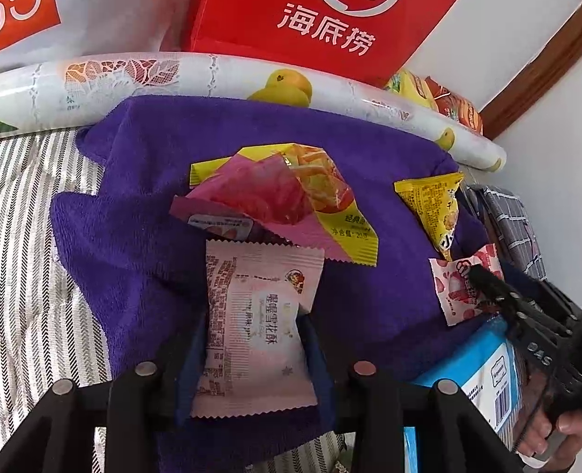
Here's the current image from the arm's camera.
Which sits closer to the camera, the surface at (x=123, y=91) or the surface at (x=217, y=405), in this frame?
surface at (x=217, y=405)
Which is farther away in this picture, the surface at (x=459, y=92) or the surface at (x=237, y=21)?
surface at (x=459, y=92)
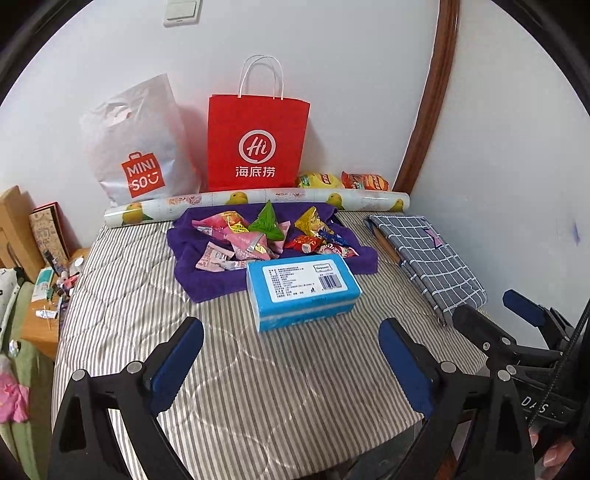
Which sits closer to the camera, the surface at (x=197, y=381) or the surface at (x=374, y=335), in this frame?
surface at (x=197, y=381)
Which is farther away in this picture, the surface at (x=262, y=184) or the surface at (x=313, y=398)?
surface at (x=262, y=184)
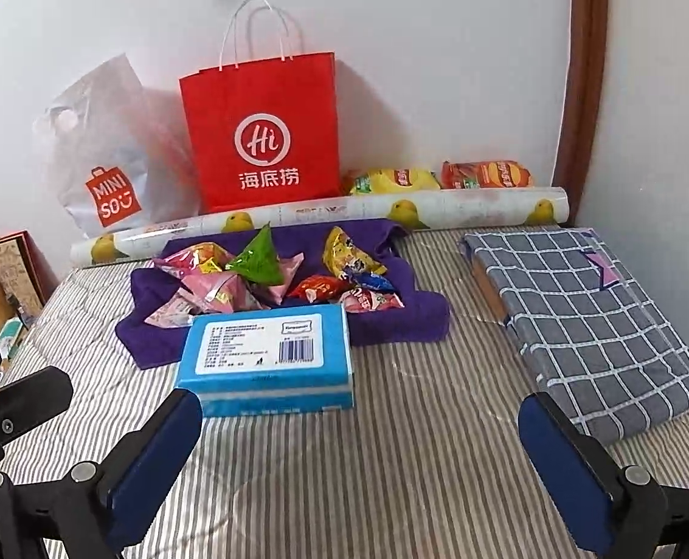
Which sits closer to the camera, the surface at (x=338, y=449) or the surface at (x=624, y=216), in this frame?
surface at (x=338, y=449)
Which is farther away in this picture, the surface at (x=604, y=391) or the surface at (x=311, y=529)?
surface at (x=604, y=391)
